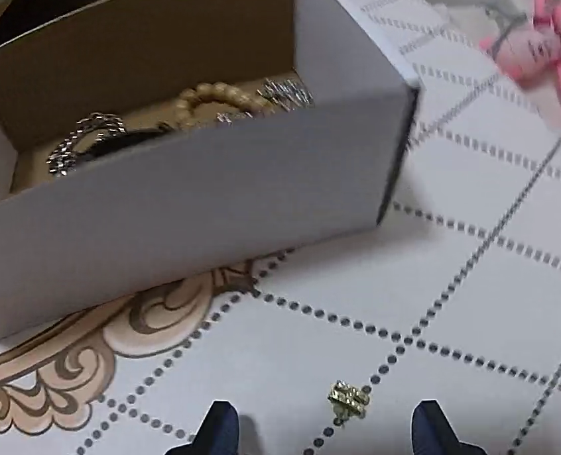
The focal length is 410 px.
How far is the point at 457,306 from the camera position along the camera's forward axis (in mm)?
141

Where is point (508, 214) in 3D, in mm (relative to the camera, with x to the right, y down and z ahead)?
(102, -9, 164)

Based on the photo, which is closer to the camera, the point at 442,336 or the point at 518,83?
the point at 442,336

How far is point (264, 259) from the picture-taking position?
155mm

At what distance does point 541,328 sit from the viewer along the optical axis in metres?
0.133

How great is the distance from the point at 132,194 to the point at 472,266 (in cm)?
12.7

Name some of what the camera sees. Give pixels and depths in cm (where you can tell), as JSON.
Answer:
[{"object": "small gold clasp-like jewel", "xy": [350, 400], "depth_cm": 12.4}, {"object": "white cardboard box", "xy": [161, 198], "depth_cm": 11.3}, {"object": "white patterned tablecloth", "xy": [453, 264], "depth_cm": 15.1}, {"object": "beige bead bracelet", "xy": [214, 94]}, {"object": "silver chain", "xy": [85, 145]}]

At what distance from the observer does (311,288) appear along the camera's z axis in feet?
0.485

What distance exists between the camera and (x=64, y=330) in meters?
0.143

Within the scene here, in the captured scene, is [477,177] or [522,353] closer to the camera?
[522,353]

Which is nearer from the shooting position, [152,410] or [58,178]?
[58,178]

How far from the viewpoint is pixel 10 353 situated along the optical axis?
0.138 m

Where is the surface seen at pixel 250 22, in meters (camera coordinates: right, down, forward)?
(-0.017, -0.106, 0.190)

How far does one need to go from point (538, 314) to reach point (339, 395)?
3.48 inches

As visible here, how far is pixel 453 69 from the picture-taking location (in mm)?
228

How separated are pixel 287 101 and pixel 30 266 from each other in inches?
5.56

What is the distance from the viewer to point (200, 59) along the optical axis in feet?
0.654

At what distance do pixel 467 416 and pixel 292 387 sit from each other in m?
0.062
